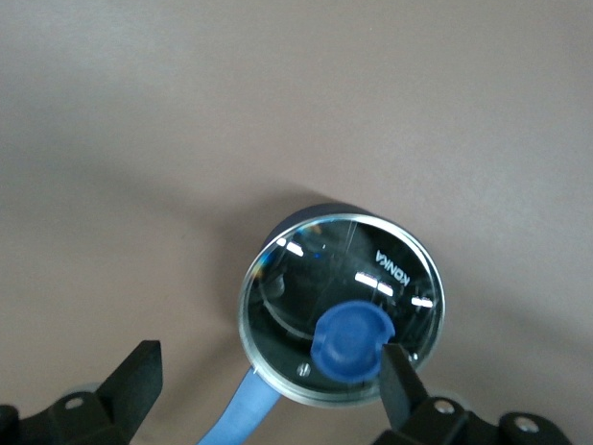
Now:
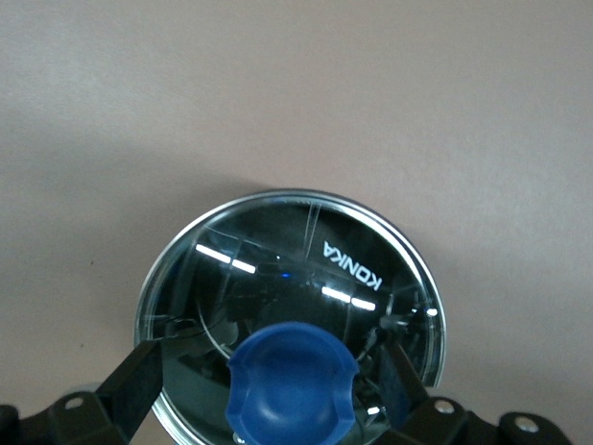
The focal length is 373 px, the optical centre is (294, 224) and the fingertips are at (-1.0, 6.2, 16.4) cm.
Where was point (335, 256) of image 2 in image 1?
[382, 260]
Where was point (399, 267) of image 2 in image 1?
[421, 272]
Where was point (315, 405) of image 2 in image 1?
[363, 351]
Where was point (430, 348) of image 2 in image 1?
[431, 326]
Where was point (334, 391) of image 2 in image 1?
[376, 344]
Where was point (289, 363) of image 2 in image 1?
[354, 325]
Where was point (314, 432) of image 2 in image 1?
[364, 366]
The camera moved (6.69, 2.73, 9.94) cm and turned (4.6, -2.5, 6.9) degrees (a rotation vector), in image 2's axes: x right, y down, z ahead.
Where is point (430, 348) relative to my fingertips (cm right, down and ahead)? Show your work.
In image 1: (431, 326)
Lens distortion: small
With the camera's turn undone = (431, 326) rotated by (-4.6, 2.5, -6.9) degrees = (467, 342)
Shift in x = 467 - 430 = 37 px
Pixels from centre = 467 - 294 = 173 px
Depth = (focal length * move right - pixels from centre * move ahead) / shift = (373 * 6.69 - 173 * 9.94) / 37 = (2495.37 - 1719.62) / 37 = 775.75 / 37 = 21.0 cm
Right of the camera = (x - centre x) * depth / focal length = (430 - 294) * 21.0 / 373 = 7.7 cm
Down from the camera = (y - centre y) * depth / focal length = (348 - 224) * 21.0 / 373 = 7.0 cm
From the fingertips = (right, down, depth) - fingertips = (7.7, 7.0, 21.0) - (-1.0, 6.2, 16.4) = (8.7, 0.8, 4.6) cm
Would closing now pinch that exact spot? no
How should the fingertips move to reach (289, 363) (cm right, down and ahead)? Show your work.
In image 1: (354, 325)
Lens distortion: small
With the camera's turn undone = (354, 325) rotated by (-4.6, 2.5, -6.9) degrees = (386, 350)
Shift in x = 386 - 289 = 97 px
Pixels from centre = 386 - 294 = 92 px
Depth = (focal length * move right - pixels from centre * move ahead) / shift = (373 * 6.69 - 92 * 9.94) / 97 = (2495.37 - 914.48) / 97 = 1580.89 / 97 = 16.3 cm
Right of the camera = (x - centre x) * depth / focal length = (289 - 294) * 16.3 / 373 = -0.2 cm
Down from the camera = (y - centre y) * depth / focal length = (363 - 224) * 16.3 / 373 = 6.1 cm
From the fingertips = (right, down, depth) - fingertips = (-0.2, 6.1, 16.3) - (-1.0, 6.2, 16.4) = (0.8, -0.1, -0.1) cm
Would closing now pinch that exact spot? yes
